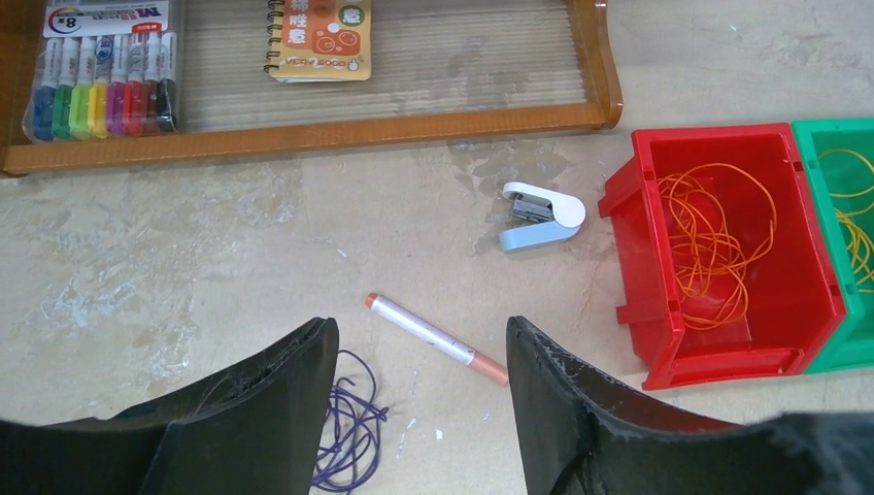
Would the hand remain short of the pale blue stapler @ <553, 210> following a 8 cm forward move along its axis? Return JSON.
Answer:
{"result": true}
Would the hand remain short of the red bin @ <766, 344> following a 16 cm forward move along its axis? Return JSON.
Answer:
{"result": false}
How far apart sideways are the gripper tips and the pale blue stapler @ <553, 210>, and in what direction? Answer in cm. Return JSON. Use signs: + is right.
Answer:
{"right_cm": 9.4}
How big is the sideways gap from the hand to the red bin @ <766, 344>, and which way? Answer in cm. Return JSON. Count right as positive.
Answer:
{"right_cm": 25.9}
